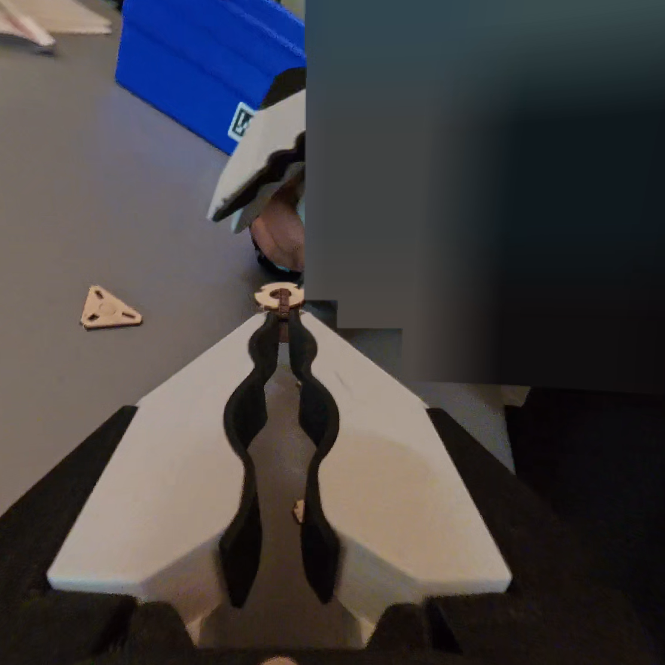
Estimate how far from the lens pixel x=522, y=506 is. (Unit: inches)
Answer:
3.0 in.
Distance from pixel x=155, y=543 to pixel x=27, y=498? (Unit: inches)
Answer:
0.9 in.
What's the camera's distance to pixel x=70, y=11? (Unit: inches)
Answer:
19.8 in.
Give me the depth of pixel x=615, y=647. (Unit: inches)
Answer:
2.3 in.
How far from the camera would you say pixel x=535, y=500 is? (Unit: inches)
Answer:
3.1 in.
